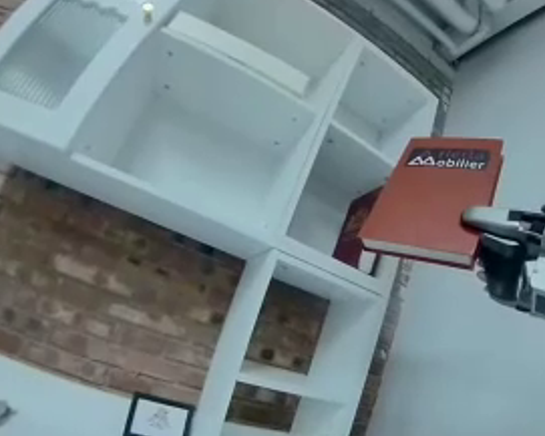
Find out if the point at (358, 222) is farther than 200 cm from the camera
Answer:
no
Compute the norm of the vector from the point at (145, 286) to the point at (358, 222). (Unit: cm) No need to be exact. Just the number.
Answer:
58
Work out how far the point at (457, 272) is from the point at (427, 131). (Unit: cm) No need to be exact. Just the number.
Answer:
47
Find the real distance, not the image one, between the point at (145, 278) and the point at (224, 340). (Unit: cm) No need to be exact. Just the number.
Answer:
28
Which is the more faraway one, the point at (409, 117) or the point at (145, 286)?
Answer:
point at (409, 117)
